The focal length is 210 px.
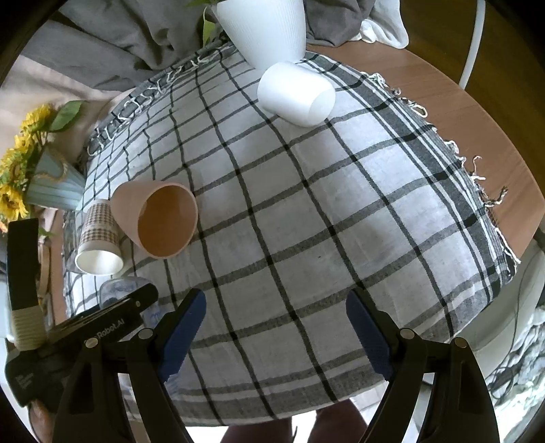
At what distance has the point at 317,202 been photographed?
0.621 ft

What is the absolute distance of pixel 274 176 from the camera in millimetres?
209

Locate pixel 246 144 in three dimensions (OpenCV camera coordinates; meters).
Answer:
(-0.035, -0.106, 0.232)

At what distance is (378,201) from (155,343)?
0.19 m

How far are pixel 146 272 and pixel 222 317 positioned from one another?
119mm

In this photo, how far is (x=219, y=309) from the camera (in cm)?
18.4

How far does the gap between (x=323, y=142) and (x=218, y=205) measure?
5.20 inches

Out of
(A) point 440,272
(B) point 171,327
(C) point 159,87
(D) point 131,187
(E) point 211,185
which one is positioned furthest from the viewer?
(C) point 159,87

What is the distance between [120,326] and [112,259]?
158 millimetres

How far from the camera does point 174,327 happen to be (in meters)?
0.08

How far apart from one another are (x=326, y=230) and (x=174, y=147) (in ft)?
0.82

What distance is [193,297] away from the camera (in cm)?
10.0

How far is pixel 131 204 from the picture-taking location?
6.33 inches

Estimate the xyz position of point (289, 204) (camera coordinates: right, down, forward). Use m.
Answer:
(0.013, -0.028, 0.196)

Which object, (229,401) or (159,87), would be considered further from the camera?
(159,87)

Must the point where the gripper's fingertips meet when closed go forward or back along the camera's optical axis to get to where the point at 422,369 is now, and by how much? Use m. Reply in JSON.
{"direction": "back", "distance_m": 0.081}

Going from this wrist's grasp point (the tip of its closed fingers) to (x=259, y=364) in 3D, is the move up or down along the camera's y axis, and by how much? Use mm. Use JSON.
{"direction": "down", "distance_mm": 78}

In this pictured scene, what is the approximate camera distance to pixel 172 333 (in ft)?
0.24

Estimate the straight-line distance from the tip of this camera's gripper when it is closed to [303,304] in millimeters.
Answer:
49

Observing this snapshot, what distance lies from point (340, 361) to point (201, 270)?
0.15 metres

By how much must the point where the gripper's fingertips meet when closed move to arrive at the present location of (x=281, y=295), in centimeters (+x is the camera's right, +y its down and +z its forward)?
(0.4, 1.6, 4.5)

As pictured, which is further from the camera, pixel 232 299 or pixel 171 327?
pixel 232 299

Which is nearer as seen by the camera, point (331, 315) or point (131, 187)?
point (331, 315)

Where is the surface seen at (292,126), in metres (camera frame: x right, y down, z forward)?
(0.020, -0.127, 0.224)

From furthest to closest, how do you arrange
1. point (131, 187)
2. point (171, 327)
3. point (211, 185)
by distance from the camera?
point (211, 185) > point (131, 187) > point (171, 327)

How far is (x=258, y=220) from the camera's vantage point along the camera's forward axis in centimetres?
20.0

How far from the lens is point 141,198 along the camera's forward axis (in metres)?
0.15
